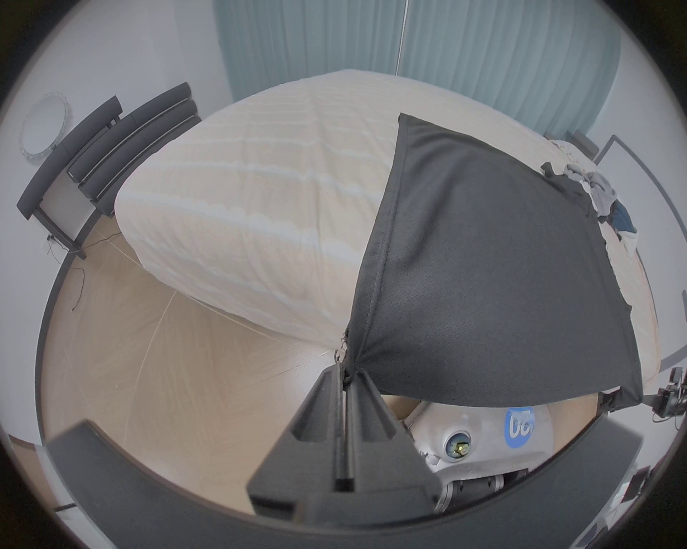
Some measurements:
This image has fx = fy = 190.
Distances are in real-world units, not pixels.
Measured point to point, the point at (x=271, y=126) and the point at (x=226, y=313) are 54.9 centimetres apart.
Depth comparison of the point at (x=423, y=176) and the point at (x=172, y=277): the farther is the point at (x=172, y=277).
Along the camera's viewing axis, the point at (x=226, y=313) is 54.9 centimetres out.
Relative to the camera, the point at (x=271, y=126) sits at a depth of 26.6 centimetres.
